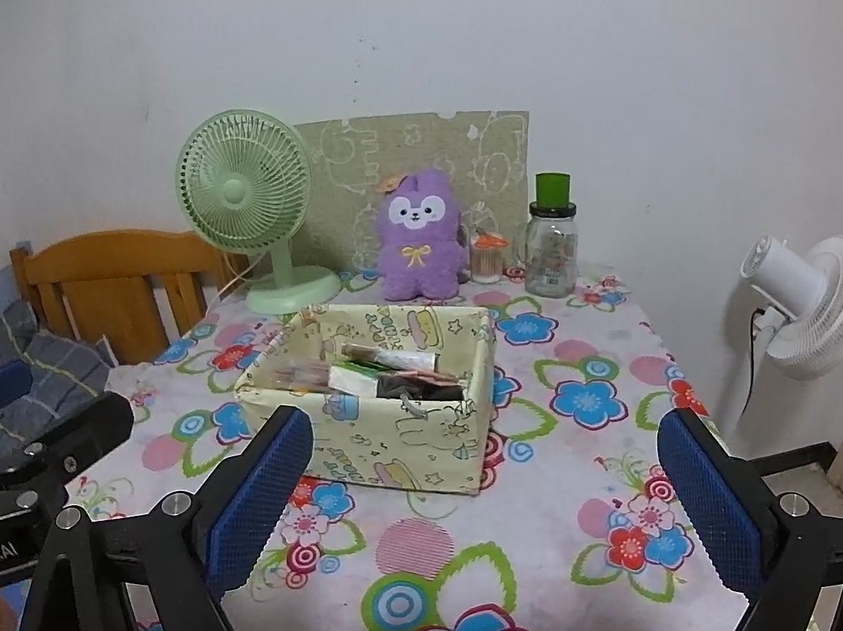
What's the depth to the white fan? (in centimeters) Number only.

60.8

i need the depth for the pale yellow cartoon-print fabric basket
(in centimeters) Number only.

30.5

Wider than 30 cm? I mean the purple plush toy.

Nope.

